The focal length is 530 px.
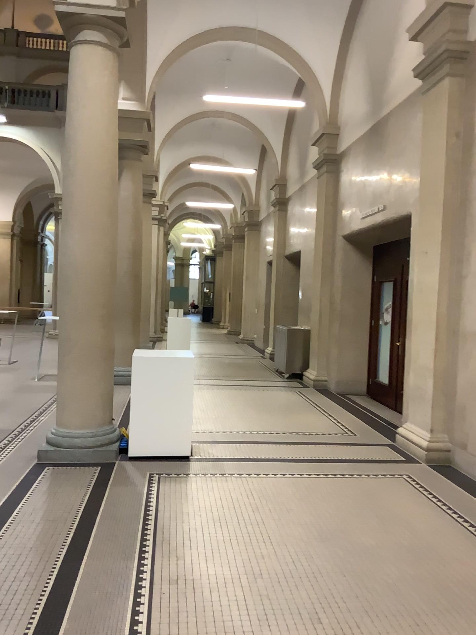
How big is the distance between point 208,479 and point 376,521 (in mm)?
1439

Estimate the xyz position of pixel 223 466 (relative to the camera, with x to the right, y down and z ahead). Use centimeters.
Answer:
(-13, 143, 484)

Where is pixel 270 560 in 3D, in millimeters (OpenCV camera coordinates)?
(201, 1515, 3201)

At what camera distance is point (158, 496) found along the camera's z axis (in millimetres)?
4098

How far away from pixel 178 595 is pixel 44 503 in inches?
60.7

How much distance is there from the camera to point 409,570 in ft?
10.4

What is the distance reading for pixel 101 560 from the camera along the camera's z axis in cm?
311

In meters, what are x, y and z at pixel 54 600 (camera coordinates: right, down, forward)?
(-0.93, 1.48, 2.70)

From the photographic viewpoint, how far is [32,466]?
461cm

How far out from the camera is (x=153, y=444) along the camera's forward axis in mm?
4824

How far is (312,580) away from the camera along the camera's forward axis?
3002mm

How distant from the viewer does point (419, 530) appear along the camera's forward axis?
3730 mm

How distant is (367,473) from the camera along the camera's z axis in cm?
488

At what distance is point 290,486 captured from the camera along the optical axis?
447 centimetres
